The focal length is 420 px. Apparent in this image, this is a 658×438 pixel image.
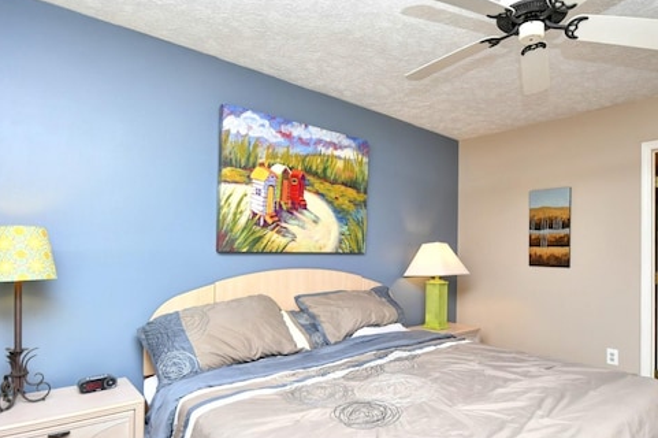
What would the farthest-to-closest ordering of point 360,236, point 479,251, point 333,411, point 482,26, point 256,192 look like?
point 479,251 → point 360,236 → point 256,192 → point 482,26 → point 333,411

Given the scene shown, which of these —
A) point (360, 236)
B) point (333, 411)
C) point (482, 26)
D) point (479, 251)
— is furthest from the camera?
point (479, 251)

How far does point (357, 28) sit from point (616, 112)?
7.53ft

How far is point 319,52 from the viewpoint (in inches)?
99.5

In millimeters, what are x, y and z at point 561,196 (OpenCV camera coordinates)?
(1993, -194, 3418)

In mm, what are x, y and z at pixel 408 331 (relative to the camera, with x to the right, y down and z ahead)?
(563, 796, 2862)

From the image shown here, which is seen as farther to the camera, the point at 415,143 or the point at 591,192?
the point at 415,143

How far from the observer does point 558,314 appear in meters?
3.37

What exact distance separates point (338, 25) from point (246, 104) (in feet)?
2.91

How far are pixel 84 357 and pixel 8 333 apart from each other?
0.34m

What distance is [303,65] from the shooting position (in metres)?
2.71

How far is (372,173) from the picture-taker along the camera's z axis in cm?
351

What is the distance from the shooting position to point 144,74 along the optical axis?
2.46 m

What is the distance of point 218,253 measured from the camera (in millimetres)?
2689

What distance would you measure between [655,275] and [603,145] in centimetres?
108

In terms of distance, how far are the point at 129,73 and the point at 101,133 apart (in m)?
0.37

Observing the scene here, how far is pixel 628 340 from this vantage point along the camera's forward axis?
2961mm

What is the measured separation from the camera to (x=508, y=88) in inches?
113

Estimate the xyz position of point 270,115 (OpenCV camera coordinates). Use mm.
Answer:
(-386, -693, 2890)

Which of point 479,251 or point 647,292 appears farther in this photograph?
point 479,251

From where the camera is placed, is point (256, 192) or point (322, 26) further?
point (256, 192)

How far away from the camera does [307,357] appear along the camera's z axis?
2284mm

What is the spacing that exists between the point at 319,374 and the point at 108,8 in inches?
81.8
